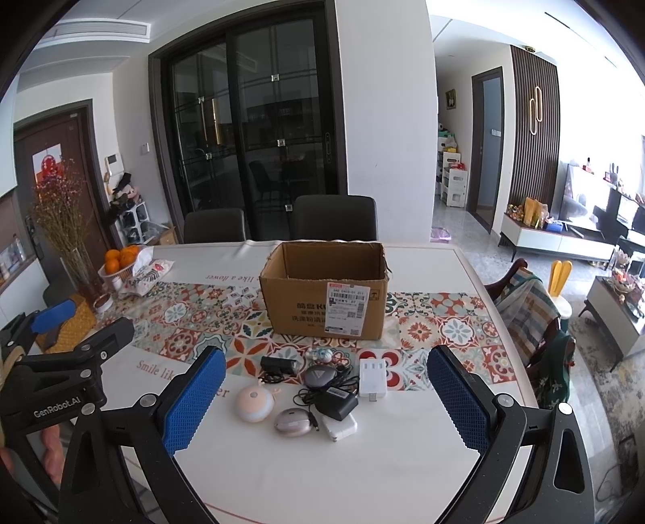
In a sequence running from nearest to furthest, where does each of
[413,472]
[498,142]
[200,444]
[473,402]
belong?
[473,402] → [413,472] → [200,444] → [498,142]

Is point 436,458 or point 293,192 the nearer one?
point 436,458

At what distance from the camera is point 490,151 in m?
2.73

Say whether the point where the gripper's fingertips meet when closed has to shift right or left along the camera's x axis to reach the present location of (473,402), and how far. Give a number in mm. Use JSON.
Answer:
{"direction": "right", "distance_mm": 51}

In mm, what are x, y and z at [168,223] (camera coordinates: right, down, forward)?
(-1476, -506, 1948)

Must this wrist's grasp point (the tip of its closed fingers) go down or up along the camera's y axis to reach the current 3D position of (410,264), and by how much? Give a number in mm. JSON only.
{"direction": "up", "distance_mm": 77}

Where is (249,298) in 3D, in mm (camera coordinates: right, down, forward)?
(-209, 58, 655)

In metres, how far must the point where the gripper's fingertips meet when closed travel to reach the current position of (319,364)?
0.36

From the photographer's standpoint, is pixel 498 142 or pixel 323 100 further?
pixel 498 142

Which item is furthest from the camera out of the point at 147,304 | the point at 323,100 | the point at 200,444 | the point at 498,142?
the point at 498,142

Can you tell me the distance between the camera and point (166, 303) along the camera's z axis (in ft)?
2.15

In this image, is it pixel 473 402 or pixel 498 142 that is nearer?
pixel 473 402

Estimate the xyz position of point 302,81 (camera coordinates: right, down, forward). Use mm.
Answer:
(-163, -1346, 1307)

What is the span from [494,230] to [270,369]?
3045mm

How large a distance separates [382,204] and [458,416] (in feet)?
5.54

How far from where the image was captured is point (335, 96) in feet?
4.12

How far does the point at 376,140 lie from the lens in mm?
1395

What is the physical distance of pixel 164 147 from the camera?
1.58 meters

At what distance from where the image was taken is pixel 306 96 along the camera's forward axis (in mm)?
1377

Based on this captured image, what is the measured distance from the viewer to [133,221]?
1741 mm

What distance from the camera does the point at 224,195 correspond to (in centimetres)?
191.4

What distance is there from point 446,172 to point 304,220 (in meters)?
3.31

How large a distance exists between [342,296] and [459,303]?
1.122 ft

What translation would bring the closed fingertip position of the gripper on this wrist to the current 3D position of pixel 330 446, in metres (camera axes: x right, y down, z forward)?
(0.005, 0.227, 0.195)

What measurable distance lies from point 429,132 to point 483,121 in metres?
2.41

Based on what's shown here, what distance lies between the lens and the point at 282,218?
1919 millimetres

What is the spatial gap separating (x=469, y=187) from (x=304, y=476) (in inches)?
156.89
